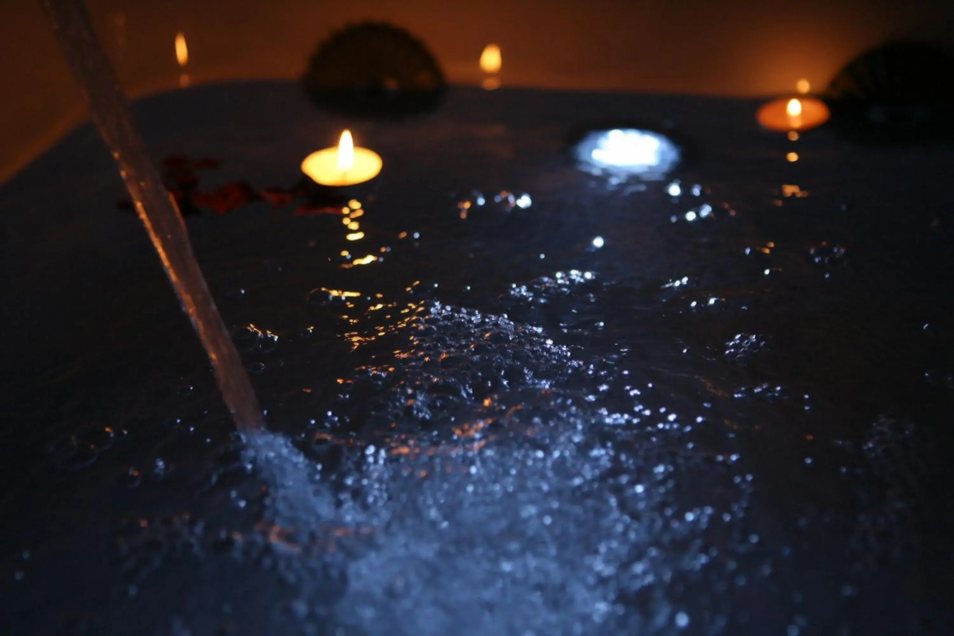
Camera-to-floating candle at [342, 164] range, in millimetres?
659mm
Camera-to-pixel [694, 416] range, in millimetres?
511mm
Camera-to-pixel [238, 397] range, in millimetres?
518mm
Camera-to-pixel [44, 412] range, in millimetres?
517mm
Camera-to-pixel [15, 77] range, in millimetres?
693mm
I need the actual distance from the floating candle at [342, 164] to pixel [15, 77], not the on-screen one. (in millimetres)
203mm
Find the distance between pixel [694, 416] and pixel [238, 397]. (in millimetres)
196mm
